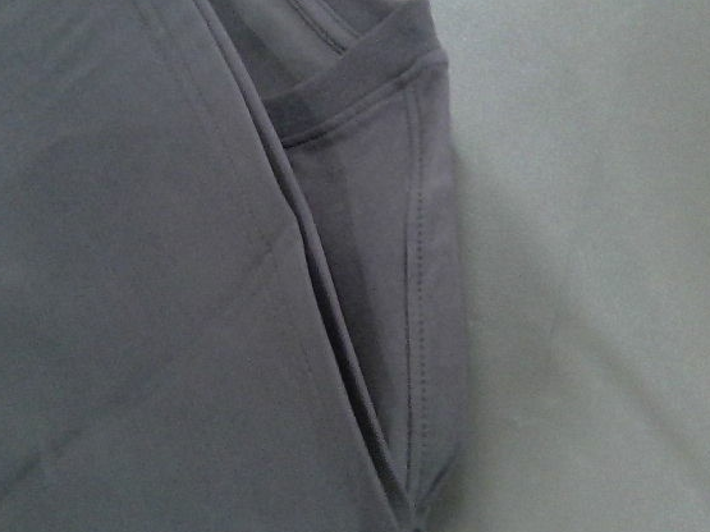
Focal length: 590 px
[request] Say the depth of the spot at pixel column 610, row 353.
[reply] 19.7 centimetres
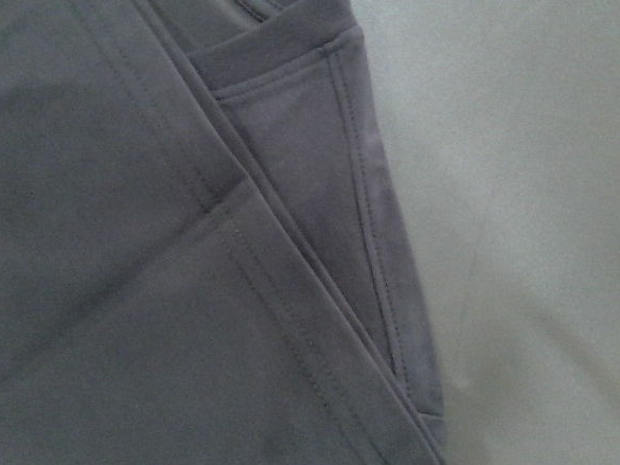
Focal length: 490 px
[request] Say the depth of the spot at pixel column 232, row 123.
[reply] 17.6 centimetres
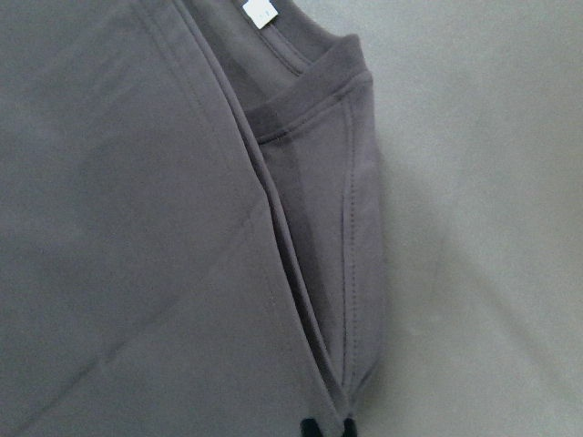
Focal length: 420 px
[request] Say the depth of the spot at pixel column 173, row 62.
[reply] 23.0 centimetres
